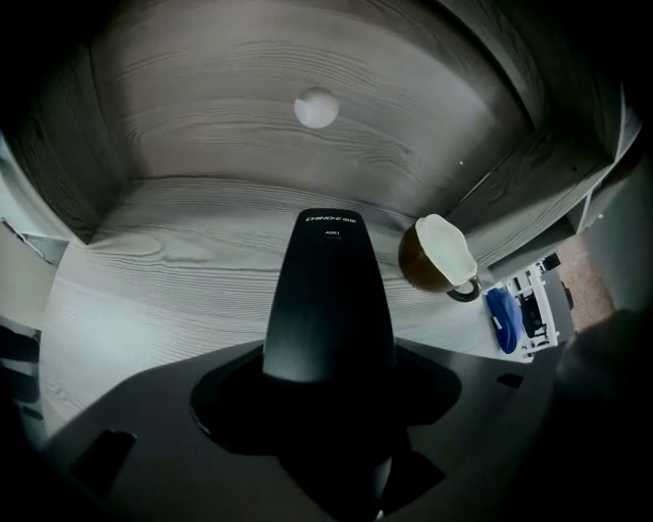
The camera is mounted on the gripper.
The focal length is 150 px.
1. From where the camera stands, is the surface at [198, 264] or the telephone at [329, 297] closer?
The telephone at [329, 297]
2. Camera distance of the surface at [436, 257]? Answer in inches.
~6.0 inches
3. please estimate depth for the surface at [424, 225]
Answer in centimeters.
~16.3 centimeters
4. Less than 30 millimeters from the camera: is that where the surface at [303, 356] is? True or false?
False
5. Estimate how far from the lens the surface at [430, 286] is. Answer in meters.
~0.170 meters
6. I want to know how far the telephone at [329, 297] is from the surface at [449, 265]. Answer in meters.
~0.153 meters
